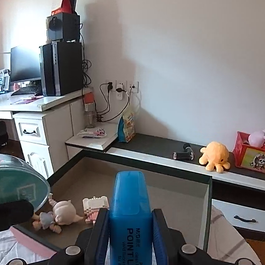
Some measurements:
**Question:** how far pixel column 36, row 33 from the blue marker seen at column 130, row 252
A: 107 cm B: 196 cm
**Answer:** B

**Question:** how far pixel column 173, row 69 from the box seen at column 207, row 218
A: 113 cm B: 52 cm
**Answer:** A

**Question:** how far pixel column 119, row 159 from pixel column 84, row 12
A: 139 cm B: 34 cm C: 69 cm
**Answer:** A

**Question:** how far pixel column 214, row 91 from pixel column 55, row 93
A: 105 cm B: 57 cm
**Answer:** A

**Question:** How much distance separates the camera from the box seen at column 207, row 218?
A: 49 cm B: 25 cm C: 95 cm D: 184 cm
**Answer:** B

